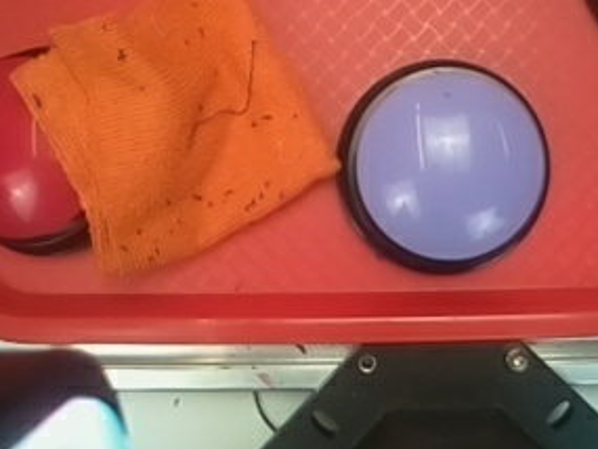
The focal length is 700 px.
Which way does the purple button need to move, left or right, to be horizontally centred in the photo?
Left
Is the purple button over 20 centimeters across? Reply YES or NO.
NO
